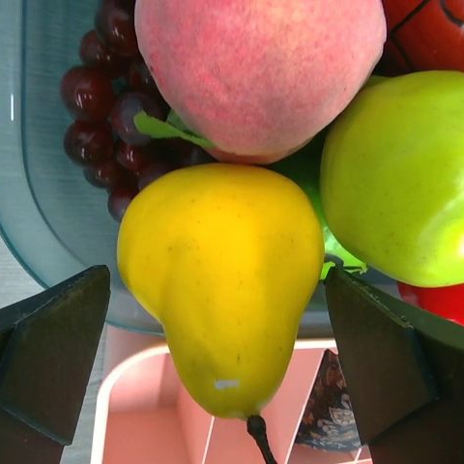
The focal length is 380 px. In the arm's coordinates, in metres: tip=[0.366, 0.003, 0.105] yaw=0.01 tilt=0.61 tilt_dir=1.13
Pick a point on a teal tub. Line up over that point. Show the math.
Teal tub: at (18, 185)
Where the gripper would land: (214, 277)
Error right in the image ≈ -0.068 m
Error up in the image ≈ 0.038 m
Image right, in the arm's axes = (cos(yaw), sin(yaw)) = (cos(0.01), sin(0.01)) = (1.000, 0.010)
Image up, in the arm's axes = (-sin(yaw), cos(yaw)) = (-0.010, 1.000)
Move = error right × image right + error up × image up = -0.068 × (1.000, 0.010) + 0.038 × (-0.010, 1.000) = (-0.068, 0.037) m
Goal = tip + move = (0.366, 0.003) + (-0.068, 0.037) = (0.298, 0.040) m
Length of the move = √((-0.068)² + 0.037²) = 0.077 m
Already lined up (within 0.02 m)? 0.077 ≥ 0.02, so no
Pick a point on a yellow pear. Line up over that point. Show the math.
Yellow pear: at (222, 280)
Where the gripper would land: (214, 277)
Error right in the image ≈ -0.009 m, after correcting for the viewing angle (in raw pixels, the point is right of the landing spot)
Error up in the image ≈ 0.017 m
Image right, in the arm's axes = (cos(yaw), sin(yaw)) = (cos(0.01), sin(0.01)) = (1.000, 0.010)
Image up, in the arm's axes = (-sin(yaw), cos(yaw)) = (-0.010, 1.000)
Move = error right × image right + error up × image up = -0.009 × (1.000, 0.010) + 0.017 × (-0.010, 1.000) = (-0.009, 0.017) m
Goal = tip + move = (0.366, 0.003) + (-0.009, 0.017) = (0.357, 0.020) m
Length of the move = √((-0.009)² + 0.017²) = 0.019 m
Already lined up (within 0.02 m)? 0.019 < 0.02, so yes
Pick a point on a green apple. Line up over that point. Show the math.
Green apple: at (428, 174)
Where the gripper would land: (214, 277)
Error right in the image ≈ 0.046 m
Error up in the image ≈ 0.048 m
Image right, in the arm's axes = (cos(yaw), sin(yaw)) = (cos(0.01), sin(0.01)) = (1.000, 0.010)
Image up, in the arm's axes = (-sin(yaw), cos(yaw)) = (-0.010, 1.000)
Move = error right × image right + error up × image up = 0.046 × (1.000, 0.010) + 0.048 × (-0.010, 1.000) = (0.046, 0.048) m
Goal = tip + move = (0.366, 0.003) + (0.046, 0.048) = (0.412, 0.051) m
Length of the move = √(0.046² + 0.048²) = 0.066 m
Already lined up (within 0.02 m)? 0.066 ≥ 0.02, so no
